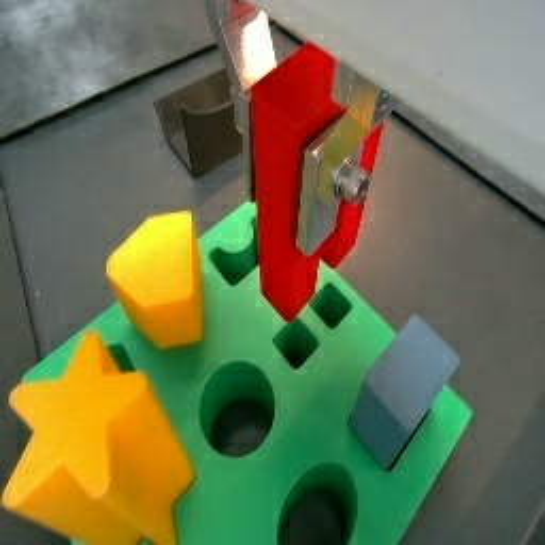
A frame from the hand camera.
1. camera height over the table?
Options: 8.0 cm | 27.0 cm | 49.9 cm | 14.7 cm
27.0 cm
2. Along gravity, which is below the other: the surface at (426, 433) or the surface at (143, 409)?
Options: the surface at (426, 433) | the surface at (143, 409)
the surface at (426, 433)
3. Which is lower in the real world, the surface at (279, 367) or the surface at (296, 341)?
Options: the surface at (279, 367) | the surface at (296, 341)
the surface at (296, 341)
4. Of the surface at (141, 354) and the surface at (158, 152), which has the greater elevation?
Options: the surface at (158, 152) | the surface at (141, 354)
the surface at (141, 354)
